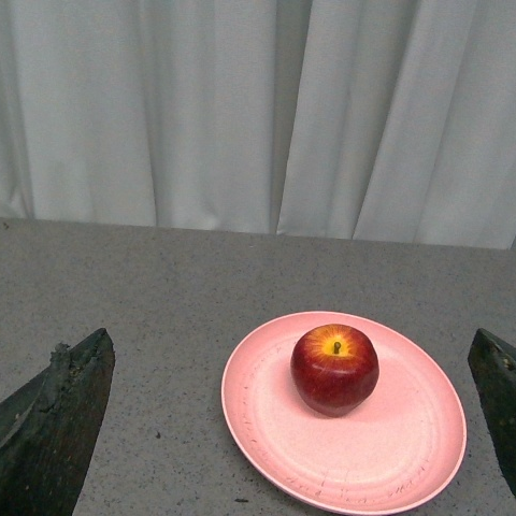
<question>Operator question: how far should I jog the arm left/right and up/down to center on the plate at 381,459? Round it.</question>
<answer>Right: 11 cm, then down: 27 cm</answer>
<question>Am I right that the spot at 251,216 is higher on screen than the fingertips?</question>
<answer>Yes</answer>
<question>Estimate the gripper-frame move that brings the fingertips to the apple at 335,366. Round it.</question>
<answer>Right: 7 cm, then down: 20 cm, then forward: 20 cm</answer>
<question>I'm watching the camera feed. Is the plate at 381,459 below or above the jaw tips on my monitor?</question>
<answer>Below</answer>
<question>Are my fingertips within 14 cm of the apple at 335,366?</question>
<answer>No</answer>
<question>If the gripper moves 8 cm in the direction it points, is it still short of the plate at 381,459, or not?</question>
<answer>Yes</answer>
